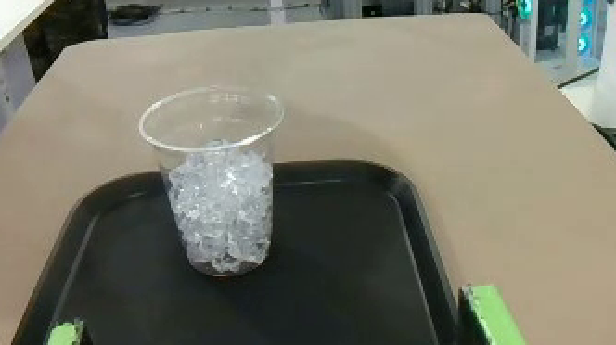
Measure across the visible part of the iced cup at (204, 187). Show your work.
Real size ≈ 12.2 cm
Opposite edges: (196, 268), (214, 87)
Apparent size = √((214 − 196)² + (268 − 87)²) = 182 px
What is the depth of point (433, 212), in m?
0.489
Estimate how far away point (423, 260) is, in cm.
42.6
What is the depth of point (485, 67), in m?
0.722
